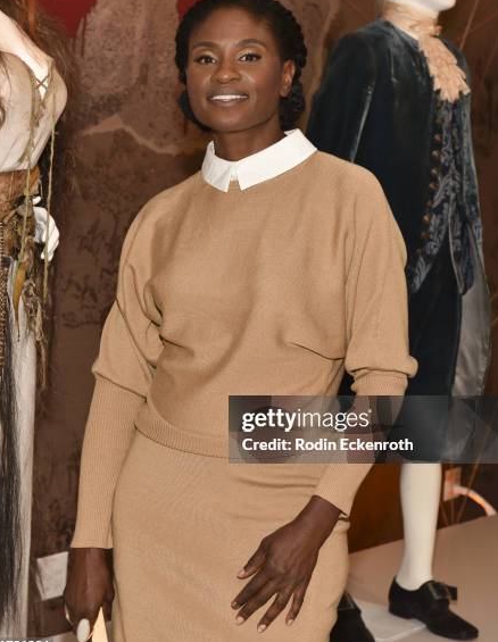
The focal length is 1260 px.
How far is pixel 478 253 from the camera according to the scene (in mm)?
3376

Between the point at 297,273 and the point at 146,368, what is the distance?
1.13ft

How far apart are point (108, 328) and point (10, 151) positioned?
45 cm

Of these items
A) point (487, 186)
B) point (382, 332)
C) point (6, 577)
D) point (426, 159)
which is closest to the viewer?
point (382, 332)

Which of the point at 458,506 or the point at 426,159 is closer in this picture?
the point at 426,159

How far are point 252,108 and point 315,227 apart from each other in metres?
0.23

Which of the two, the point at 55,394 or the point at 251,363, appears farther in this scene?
the point at 55,394

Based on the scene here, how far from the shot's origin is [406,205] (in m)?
3.25

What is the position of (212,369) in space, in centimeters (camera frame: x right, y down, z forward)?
(-6, 8, 193)

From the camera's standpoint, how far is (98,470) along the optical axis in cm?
203

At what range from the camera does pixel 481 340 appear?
349 centimetres

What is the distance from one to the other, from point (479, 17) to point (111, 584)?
313 centimetres

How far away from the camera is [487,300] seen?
3.48m

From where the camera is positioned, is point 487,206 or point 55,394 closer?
point 55,394

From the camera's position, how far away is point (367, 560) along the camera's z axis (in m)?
4.26

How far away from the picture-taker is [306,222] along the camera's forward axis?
191cm

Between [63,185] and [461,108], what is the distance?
1.18m

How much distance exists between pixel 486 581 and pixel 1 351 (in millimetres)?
2307

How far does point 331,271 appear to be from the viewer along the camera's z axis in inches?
74.2

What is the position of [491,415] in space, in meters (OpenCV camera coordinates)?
(0.99, 0.38, 5.14)

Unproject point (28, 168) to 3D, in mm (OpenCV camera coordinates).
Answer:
(-413, -286, 2364)

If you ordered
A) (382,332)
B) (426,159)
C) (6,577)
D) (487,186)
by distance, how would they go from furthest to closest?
(487,186) > (426,159) > (6,577) > (382,332)

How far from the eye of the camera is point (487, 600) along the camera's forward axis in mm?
3908
